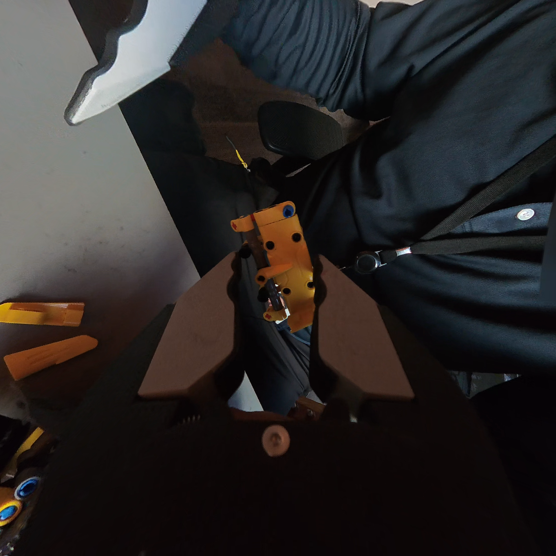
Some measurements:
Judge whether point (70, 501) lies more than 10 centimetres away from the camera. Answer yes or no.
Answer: no
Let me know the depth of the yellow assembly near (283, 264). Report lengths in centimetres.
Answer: 13.6
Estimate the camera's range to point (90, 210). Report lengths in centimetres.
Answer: 15.9
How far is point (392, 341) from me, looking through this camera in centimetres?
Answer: 7.7
